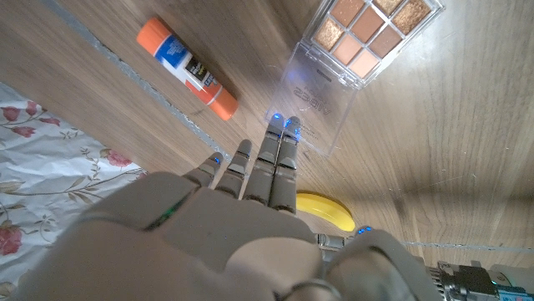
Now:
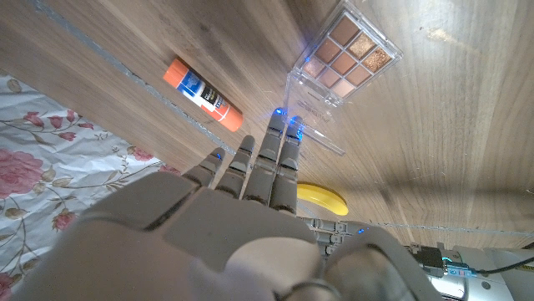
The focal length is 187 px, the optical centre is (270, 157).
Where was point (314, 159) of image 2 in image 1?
[320, 160]
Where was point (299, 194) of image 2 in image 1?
[299, 203]
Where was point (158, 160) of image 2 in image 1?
[138, 167]
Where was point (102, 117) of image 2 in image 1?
[70, 110]
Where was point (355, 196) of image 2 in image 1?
[363, 207]
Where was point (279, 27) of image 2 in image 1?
out of view
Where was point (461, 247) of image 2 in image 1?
[504, 267]
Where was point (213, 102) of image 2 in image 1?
[201, 78]
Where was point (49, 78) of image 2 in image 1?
[2, 56]
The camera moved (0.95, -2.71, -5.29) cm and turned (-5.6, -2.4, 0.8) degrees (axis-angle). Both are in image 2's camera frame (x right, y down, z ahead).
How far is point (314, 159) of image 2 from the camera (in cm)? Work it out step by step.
Match in image 1: (320, 160)
Lens distortion: small
With the camera's turn undone = (320, 160) rotated by (5.6, 2.4, -0.8) degrees = (329, 141)
Shift in y = 141 - 159 = -18 px
Pixels from centre = 141 - 157 = -16 px
Depth = (focal length · move down - pixels from centre · move ahead) / shift = (187 · (-2.71) - (-16) · (-5.29)) / (-18) = (-506.77 - 84.64) / (-18) = -591.41 / (-18) = 32.9 cm
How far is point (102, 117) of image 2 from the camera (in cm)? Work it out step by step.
Match in image 1: (70, 110)
Lens distortion: small
With the camera's turn undone = (70, 110) rotated by (5.6, 2.4, -0.8) degrees = (80, 95)
Shift in x = 80 - 102 = -22 px
Pixels from centre = 80 - 270 = -190 px
Depth = (focal length · move right - pixels from centre · move ahead) / shift = (187 · 0.95 - (-190) · (-5.29)) / (-22) = (177.65 - 1005.1) / (-22) = -827.45 / (-22) = 37.6 cm
